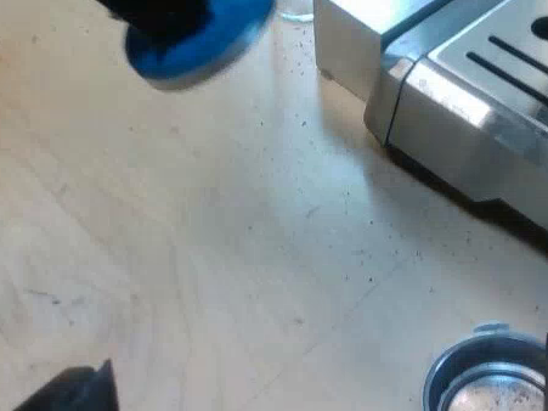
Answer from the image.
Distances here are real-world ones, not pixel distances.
Work out how far the spot at pixel x=390, y=193 is from the spot at pixel x=266, y=227. Roughly is fine.
6 centimeters

Seen from the camera, which is farther off, the spot at pixel x=362, y=164 or the spot at pixel x=523, y=324?
the spot at pixel x=362, y=164

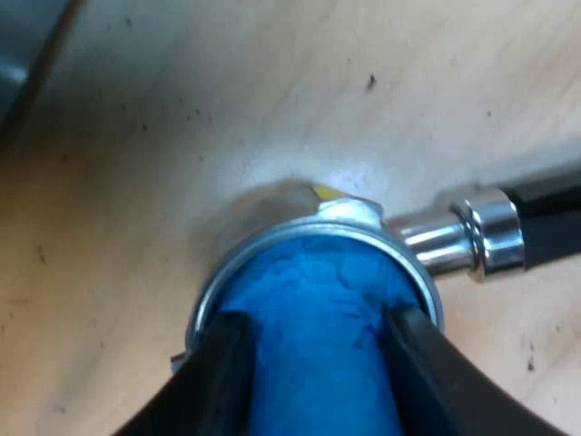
Work out how far the spot at pixel x=264, y=157 is from the spot at pixel x=556, y=206. Roughly is fine.
8 centimeters

Seen from the camera, which is farther off, the spot at pixel x=162, y=401 or the spot at pixel x=556, y=206?
the spot at pixel x=556, y=206

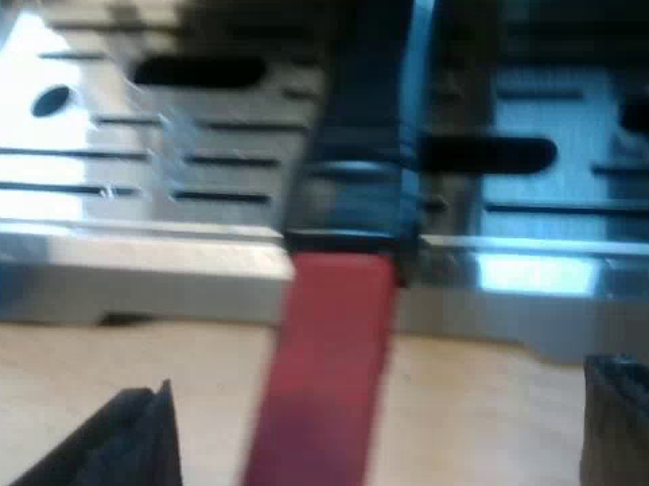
Work out how far the spot at pixel x=54, y=411 is from the spot at pixel x=104, y=314. Roughly is fine.
5 centimeters

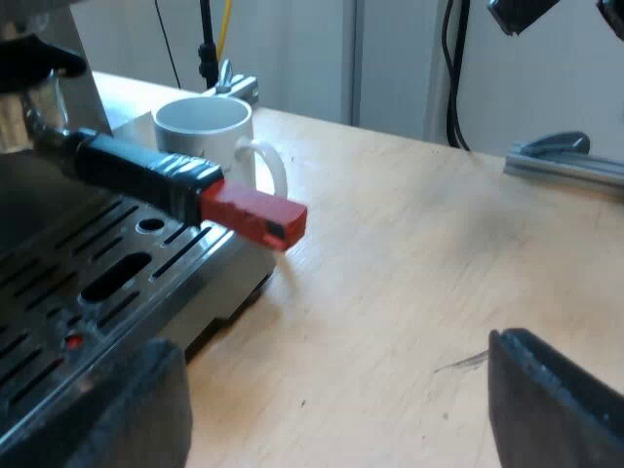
Work out how far the spot at pixel x=138, y=277 is from the spot at pixel x=42, y=95. Roughly is fine.
12 centimeters

